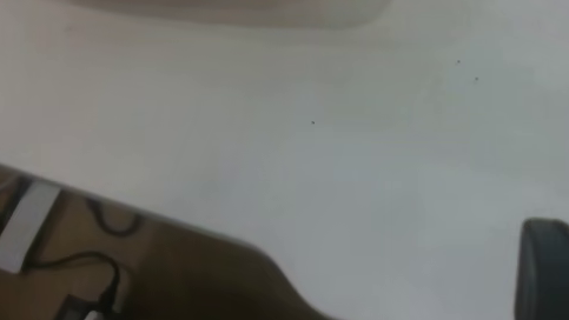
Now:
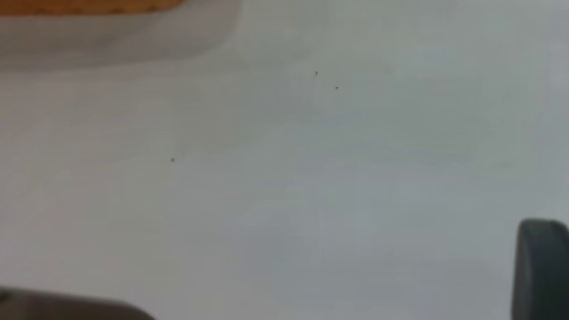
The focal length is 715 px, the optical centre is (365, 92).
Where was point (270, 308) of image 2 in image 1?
[384, 280]
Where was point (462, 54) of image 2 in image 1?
out of view
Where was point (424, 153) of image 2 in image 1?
[558, 159]
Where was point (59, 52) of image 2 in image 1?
[226, 9]
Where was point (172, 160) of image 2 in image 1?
[312, 124]
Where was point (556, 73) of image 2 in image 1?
out of view
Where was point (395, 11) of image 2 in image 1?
[548, 13]
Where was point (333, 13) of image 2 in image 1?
[485, 7]
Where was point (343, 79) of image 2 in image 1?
[485, 73]
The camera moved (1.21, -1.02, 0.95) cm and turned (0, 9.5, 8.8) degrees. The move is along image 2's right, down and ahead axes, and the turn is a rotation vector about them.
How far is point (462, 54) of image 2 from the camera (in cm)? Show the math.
In image 1: out of view, so can't triangulate
Depth ≈ 47.6 cm
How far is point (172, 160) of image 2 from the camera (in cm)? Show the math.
In image 1: (312, 124)
Lens distortion: small
With the camera's turn undone = (312, 124) rotated by (0, -9.5, -8.8) degrees = (196, 142)
Disparity in x = 196 - 172 = 24 px
Pixels from centre = 196 - 365 = -169 px
Depth = (focal length × move right - pixels from centre × move ahead) / disparity = (715 × 1.21 - (-169) × 0.95) / 24 = (865.15 - (-160.55)) / 24 = 1025.7 / 24 = 42.7 cm
